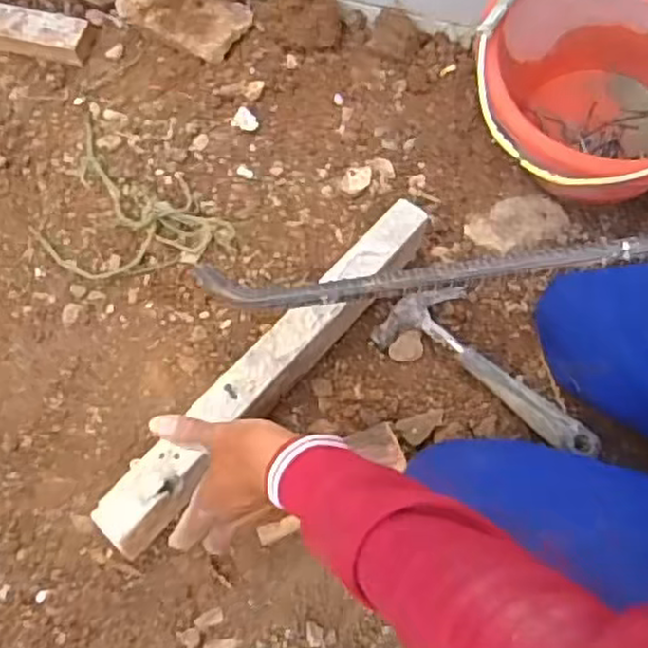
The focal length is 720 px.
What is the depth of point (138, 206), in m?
0.81
